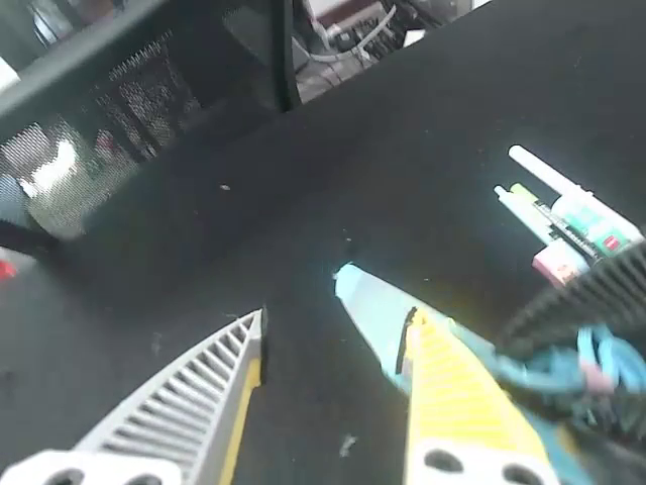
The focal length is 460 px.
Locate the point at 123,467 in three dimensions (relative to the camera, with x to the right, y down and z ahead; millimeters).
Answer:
(-29, 36, 72)

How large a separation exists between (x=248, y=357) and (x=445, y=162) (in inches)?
15.66

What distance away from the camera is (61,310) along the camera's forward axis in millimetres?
550

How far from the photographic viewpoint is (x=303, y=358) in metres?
0.409

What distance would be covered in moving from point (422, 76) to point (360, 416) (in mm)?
389

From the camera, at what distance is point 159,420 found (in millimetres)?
88

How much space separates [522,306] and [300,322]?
0.624 ft

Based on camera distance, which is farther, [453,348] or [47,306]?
[47,306]

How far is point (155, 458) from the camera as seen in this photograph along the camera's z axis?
79 millimetres

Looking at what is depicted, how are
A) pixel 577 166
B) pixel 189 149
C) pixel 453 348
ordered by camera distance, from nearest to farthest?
pixel 453 348
pixel 577 166
pixel 189 149

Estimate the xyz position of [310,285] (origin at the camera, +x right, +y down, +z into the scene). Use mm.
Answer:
(-2, 48, 446)

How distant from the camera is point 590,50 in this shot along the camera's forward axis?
18.91 inches

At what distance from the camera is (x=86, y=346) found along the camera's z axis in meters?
0.506

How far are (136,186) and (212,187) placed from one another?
95 millimetres

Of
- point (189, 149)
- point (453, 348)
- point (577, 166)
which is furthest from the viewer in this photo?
point (189, 149)

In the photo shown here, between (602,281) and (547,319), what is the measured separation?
0.029 meters

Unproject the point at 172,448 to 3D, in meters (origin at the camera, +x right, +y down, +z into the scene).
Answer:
(-0.025, 0.038, 0.082)

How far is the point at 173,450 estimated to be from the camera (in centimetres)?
8.2

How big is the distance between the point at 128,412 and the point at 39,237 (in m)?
0.589

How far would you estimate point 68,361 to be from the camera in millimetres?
504

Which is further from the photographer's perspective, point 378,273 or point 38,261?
point 38,261

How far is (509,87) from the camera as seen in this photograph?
491 millimetres
